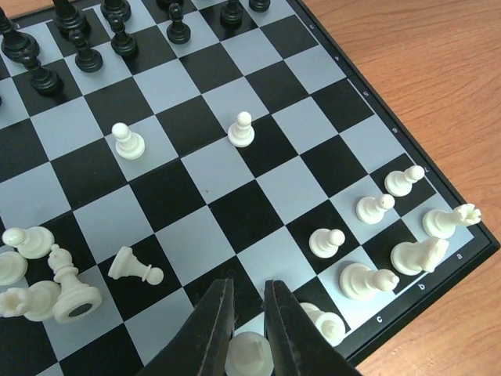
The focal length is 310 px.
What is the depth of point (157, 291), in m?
0.15
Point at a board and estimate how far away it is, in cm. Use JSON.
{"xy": [206, 209], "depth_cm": 16.8}
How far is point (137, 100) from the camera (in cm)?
18.5
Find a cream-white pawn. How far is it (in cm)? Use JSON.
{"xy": [131, 146], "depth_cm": 16.5}
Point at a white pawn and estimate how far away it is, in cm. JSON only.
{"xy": [34, 242], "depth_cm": 14.5}
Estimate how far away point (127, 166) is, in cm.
17.1
